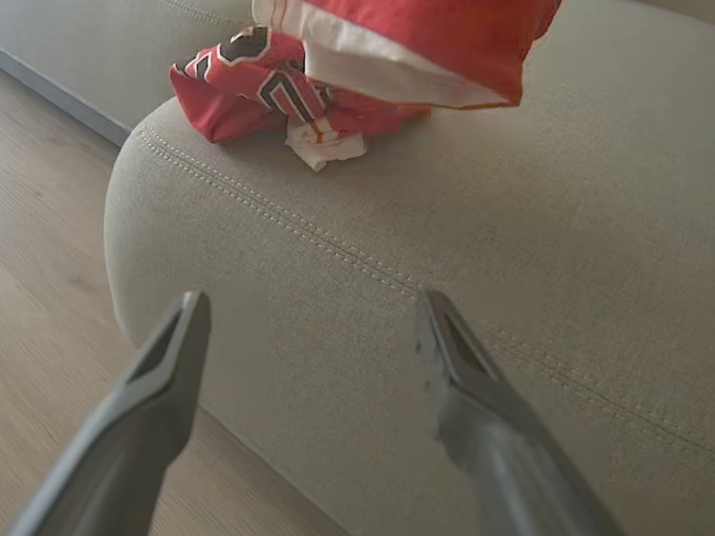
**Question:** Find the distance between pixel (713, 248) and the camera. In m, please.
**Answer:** About 0.344m

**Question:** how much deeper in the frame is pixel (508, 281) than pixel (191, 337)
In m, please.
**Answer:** About 0.222m

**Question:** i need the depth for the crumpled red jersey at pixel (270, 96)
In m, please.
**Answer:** About 0.332m

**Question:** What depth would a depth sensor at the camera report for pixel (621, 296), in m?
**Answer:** About 0.314m

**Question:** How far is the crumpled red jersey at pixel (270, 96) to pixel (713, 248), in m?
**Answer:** About 0.304m

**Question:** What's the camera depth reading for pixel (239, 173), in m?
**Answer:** About 0.371m

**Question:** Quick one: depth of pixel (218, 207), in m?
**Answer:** About 0.370m

